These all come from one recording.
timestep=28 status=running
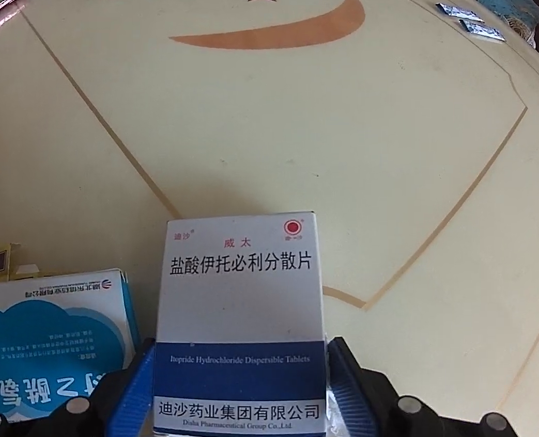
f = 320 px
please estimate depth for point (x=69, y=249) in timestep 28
roughly 13.8 cm
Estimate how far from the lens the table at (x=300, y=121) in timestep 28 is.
roughly 17.8 cm
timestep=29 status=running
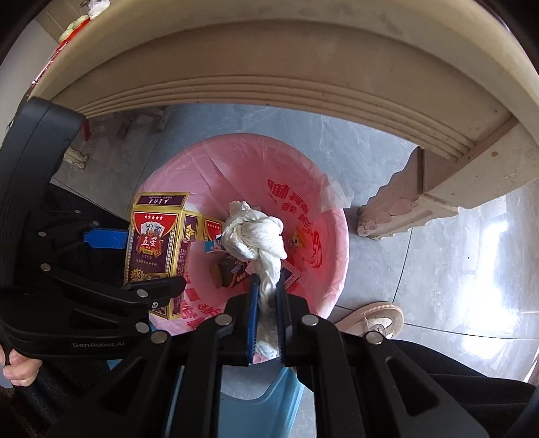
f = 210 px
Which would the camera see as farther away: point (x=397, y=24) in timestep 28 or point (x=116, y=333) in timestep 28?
point (x=397, y=24) in timestep 28
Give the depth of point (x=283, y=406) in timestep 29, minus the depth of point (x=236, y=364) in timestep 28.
15.5 cm
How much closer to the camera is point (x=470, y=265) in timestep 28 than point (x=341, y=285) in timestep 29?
2.8 cm
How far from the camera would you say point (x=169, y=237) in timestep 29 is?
roughly 14.4 cm
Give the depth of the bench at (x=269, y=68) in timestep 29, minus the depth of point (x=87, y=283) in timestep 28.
-2.9 cm
